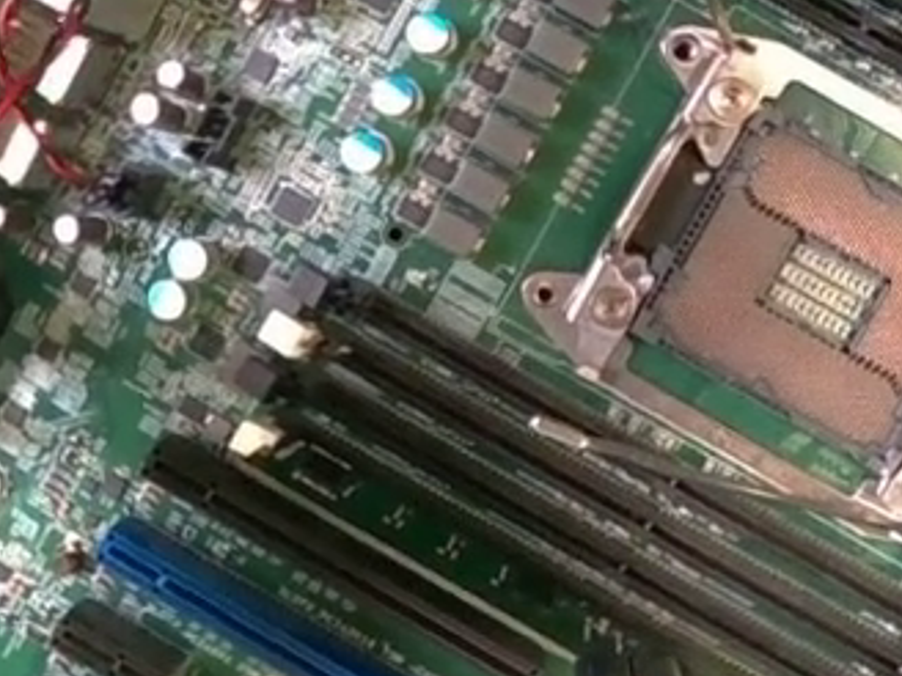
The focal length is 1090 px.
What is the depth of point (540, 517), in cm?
21.7
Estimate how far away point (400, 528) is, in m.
0.201
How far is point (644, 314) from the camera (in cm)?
21.5
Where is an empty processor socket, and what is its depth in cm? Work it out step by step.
Pixel: (840, 292)
Opposite edges: (764, 400), (883, 180)
Size in the image = sqrt((883 - 764)^2 + (400 - 180)^2) = 250 px
Actual size: about 4.9 cm
Depth = focal length * actual size / size in the image = 1090 * 4.9 / 250 = 21.4 cm
